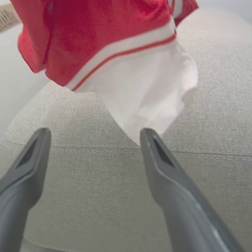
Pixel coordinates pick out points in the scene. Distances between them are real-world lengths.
measured distance pixel (206, 180) to pixel (250, 125): 8.8 centimetres.
d(pixel (243, 166), pixel (29, 175)): 26.7 centimetres.
closer to viewer pixel (206, 180) vs pixel (242, 93): Pixel (206, 180).
pixel (250, 125) camera range: 30.2 centimetres.
lens-to-pixel (29, 175) distance: 7.8 centimetres.
pixel (243, 166) depth value: 28.3 centimetres.
